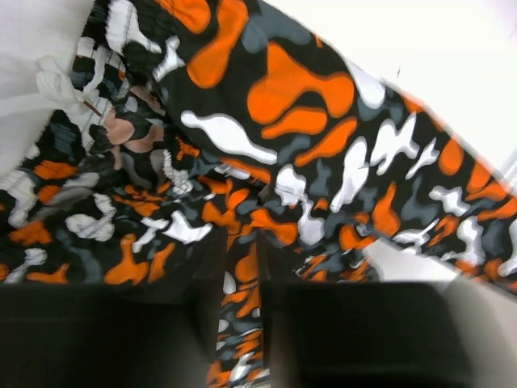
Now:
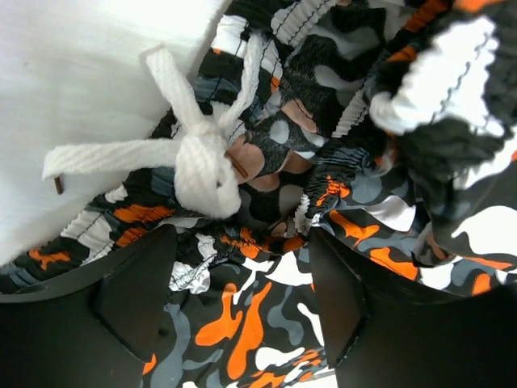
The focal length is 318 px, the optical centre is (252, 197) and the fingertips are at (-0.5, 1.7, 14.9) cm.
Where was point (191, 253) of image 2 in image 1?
[92, 208]
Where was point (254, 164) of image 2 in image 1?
[126, 132]
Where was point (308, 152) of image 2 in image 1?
[155, 119]
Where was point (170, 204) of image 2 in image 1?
[71, 161]
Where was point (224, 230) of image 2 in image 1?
[114, 191]
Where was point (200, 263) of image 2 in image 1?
[101, 217]
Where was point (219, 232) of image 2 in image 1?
[111, 193]
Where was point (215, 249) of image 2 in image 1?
[112, 206]
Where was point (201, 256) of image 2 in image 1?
[100, 211]
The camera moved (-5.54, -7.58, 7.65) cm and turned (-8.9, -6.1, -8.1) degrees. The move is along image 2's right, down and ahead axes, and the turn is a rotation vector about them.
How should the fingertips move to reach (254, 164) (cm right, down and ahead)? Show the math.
Match in image 1: (126, 132)
Lens distortion: small
Corrected for the turn = (126, 132) rotated by (8.9, 6.1, 8.1) degrees = (173, 66)
Parallax in y = 66 − 164 = -98 px
Pixels from centre = 66 − 197 = -131 px
Depth = (focal length × move down − pixels from centre × move ahead) / parallax = (318 × (-7.58) − (-131) × 7.65) / (-98) = (-2410.44 − (-1002.15)) / (-98) = -1408.29 / (-98) = 14.4 cm
Right of the camera = (x − centre x) × depth / focal length = (254 − 252) × 14.4 / 318 = 0.1 cm
Down from the camera = (y − centre y) × depth / focal length = (164 − 197) × 14.4 / 318 = -1.5 cm
Offset = (right, down, depth) − fingertips = (0.1, -1.5, 14.4) − (-0.5, 1.7, 14.9) = (0.6, -3.2, -0.5) cm
Between the fingers? no
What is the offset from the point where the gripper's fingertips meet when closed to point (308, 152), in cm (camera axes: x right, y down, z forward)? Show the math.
Match in image 1: (155, 119)
Lens distortion: small
Corrected for the turn = (155, 119) rotated by (8.9, 6.1, 8.1) degrees = (202, 56)
Parallax in x = 202 − 308 = -106 px
Pixels from centre = 202 − 252 = -50 px
Depth = (focal length × move right − pixels from centre × move ahead) / parallax = (318 × (-5.54) − (-50) × 7.65) / (-106) = (-1761.72 − (-382.5)) / (-106) = -1379.22 / (-106) = 13.0 cm
Right of the camera = (x − centre x) × depth / focal length = (308 − 252) × 13.0 / 318 = 2.3 cm
Down from the camera = (y − centre y) × depth / focal length = (152 − 197) × 13.0 / 318 = -1.8 cm
Offset = (right, down, depth) − fingertips = (2.3, -1.8, 13.0) − (-0.5, 1.7, 14.9) = (2.8, -3.5, -1.9) cm
Between the fingers? no
